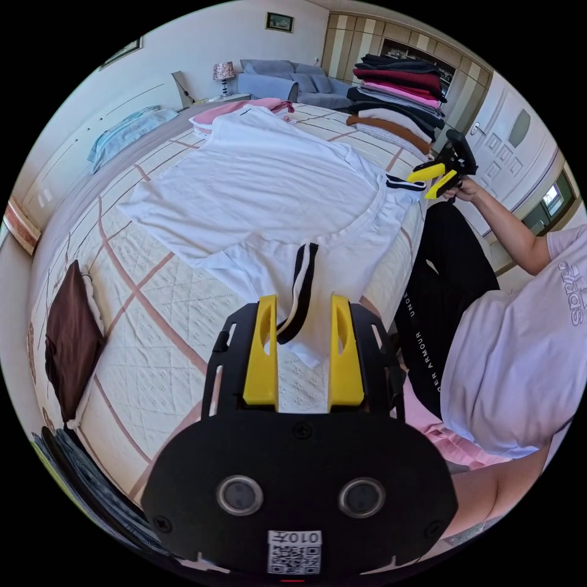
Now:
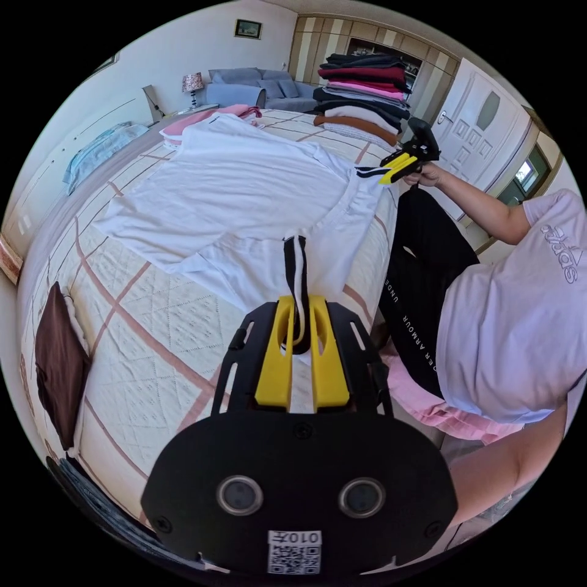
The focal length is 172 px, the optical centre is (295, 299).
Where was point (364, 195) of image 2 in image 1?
[392, 206]
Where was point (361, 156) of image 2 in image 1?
[393, 162]
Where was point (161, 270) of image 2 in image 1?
[185, 263]
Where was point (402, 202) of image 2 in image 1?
[429, 215]
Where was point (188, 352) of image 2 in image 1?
[204, 346]
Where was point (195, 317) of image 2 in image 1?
[215, 313]
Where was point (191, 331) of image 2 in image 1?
[210, 326]
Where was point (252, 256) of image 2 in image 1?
[276, 259]
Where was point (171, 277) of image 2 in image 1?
[194, 271]
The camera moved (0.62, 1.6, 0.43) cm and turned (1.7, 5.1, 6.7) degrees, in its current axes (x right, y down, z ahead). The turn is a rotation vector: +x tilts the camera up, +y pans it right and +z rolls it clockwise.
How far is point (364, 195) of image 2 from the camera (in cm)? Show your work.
Same point in image 1: (392, 206)
Lens distortion: too large to triangulate
Estimated depth ~ 33.9 cm
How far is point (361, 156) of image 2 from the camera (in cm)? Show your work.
Same point in image 1: (393, 162)
Lens distortion: too large to triangulate
Estimated depth ~ 45.1 cm
